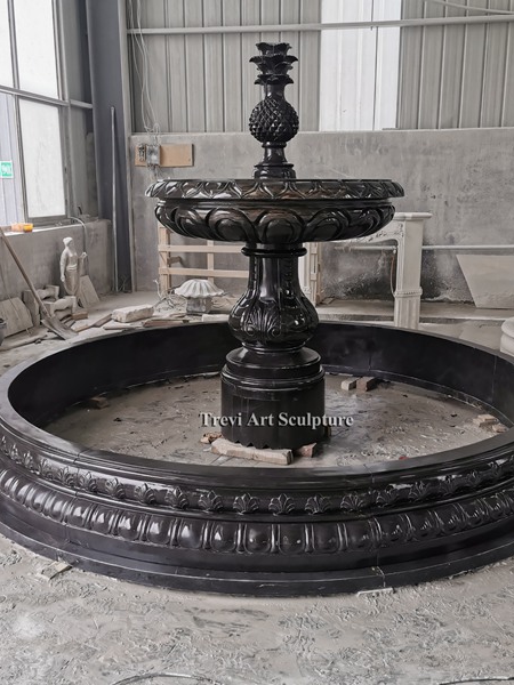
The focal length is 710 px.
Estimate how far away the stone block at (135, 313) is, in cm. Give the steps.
Edge pixels: (111, 317), (154, 310)
Real span ≈ 43.1 cm
Span in the image = √((154 - 111)² + (317 - 310)²) = 44 px
Depth = focal length × real span / span in the image = 710 × 43.1 / 44 = 695.5 cm
